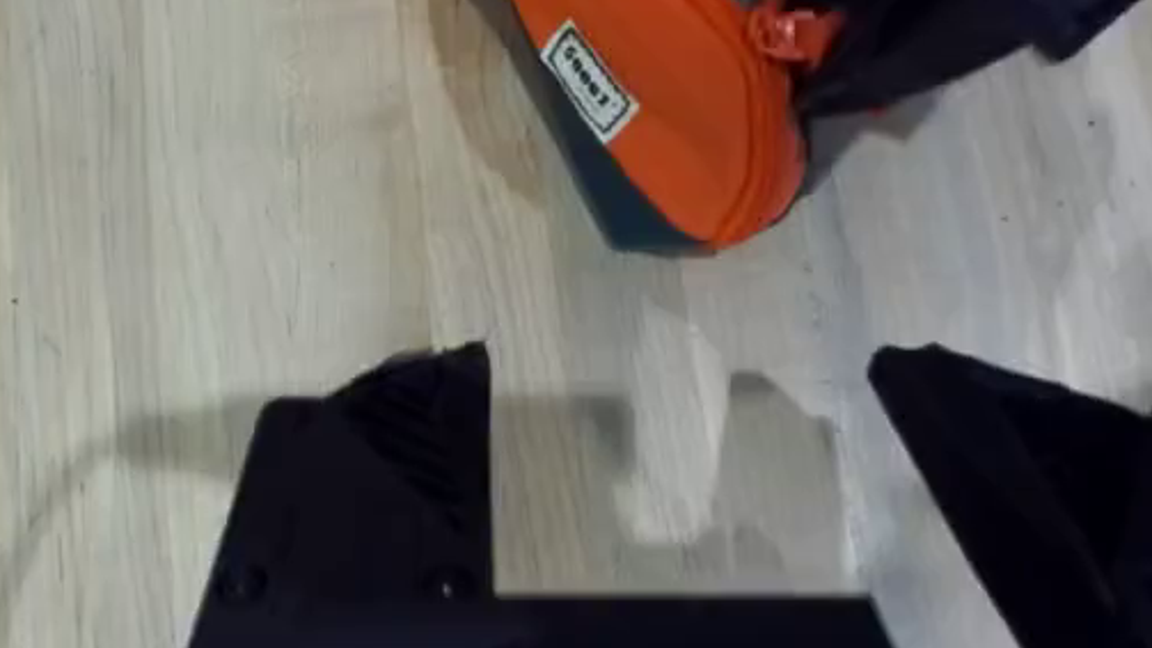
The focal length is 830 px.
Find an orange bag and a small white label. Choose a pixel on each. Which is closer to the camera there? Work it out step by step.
Orange bag: at (672, 62), depth ≈ 23.6 cm
Small white label: at (605, 104), depth ≈ 26.0 cm
Compare the depths: 23.6 < 26.0
Closer: orange bag
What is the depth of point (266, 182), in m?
0.293
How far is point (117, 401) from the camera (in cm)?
27.6
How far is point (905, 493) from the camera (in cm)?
29.3
